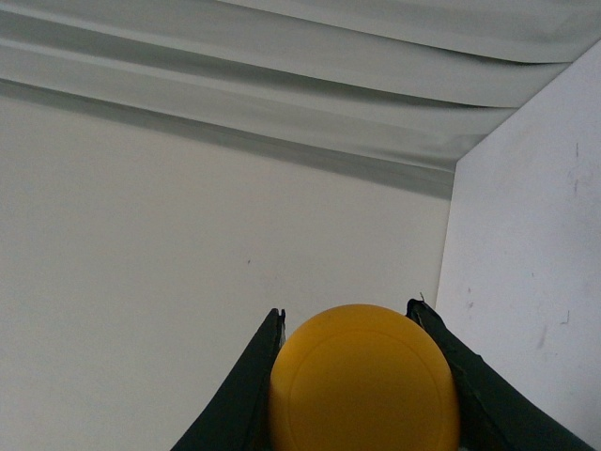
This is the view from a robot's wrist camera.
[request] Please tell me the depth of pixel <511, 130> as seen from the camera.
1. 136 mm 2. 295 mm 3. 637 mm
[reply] 3
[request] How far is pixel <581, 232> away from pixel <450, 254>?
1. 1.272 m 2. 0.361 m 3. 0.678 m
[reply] 2
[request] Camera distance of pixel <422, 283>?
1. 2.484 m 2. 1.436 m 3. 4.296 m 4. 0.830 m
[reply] 4
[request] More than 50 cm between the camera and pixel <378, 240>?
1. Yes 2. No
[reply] 1
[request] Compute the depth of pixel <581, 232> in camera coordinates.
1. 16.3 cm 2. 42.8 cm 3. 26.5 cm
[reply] 2
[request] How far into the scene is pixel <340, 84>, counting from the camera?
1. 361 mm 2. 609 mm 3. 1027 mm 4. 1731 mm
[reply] 2
